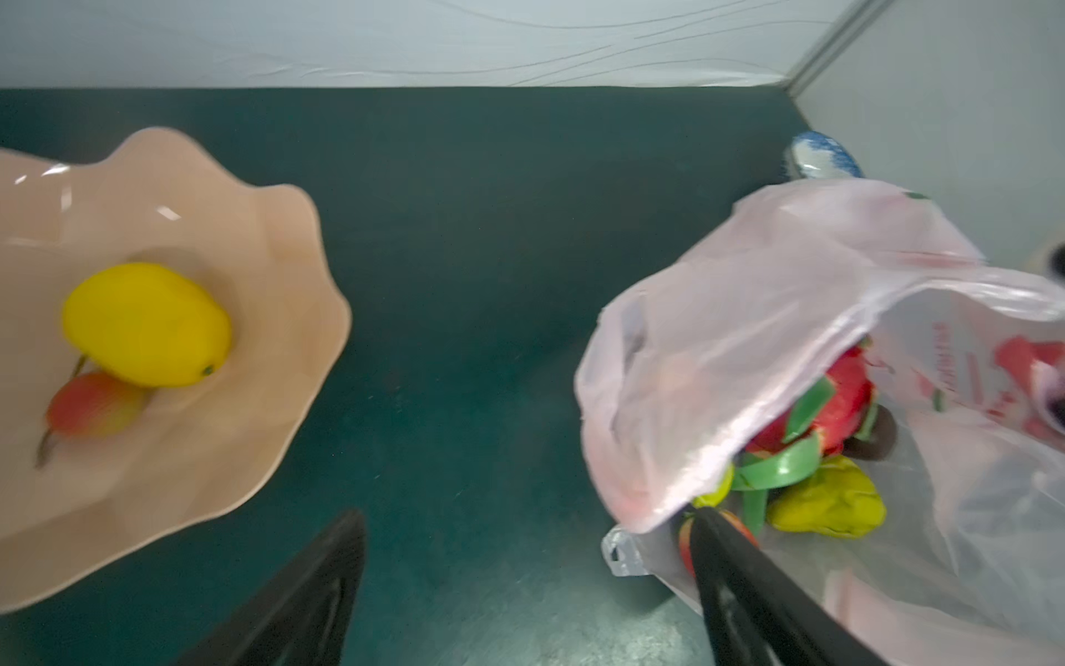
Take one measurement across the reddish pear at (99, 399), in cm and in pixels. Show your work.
Actual size ≈ 3.7 cm
Opposite edges: (97, 372), (102, 437)
Apparent size = √((102 − 97)² + (437 − 372)²) = 65 px
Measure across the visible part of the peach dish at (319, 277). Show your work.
Actual size ≈ 23.7 cm
Opposite edges: (176, 130), (176, 531)
Apparent size = 531 − 130 = 401 px
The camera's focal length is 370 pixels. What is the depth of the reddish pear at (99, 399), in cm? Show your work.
Depth = focal length × actual size ÷ apparent size = 370 × 3.7 ÷ 65 = 21.1 cm
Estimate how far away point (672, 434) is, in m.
0.180
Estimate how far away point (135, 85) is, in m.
0.331
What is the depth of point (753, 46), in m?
0.549
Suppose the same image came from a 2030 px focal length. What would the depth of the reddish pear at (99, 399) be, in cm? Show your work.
Depth = focal length × actual size ÷ apparent size = 2030 × 3.7 ÷ 65 = 115.6 cm
